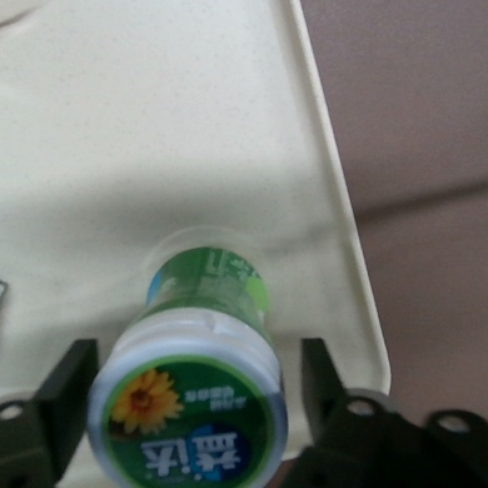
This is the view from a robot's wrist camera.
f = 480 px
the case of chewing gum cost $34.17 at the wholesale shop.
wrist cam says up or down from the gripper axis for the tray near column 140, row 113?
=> Up
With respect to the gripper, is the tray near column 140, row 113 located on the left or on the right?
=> Left
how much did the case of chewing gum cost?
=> the case of chewing gum cost $34.17.
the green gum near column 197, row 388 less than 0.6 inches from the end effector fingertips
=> No
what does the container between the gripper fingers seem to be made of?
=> it looks like it's made of plastic.
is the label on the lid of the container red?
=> no, it's green
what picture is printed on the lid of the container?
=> there's a yellow-orange flower printed on the lid.
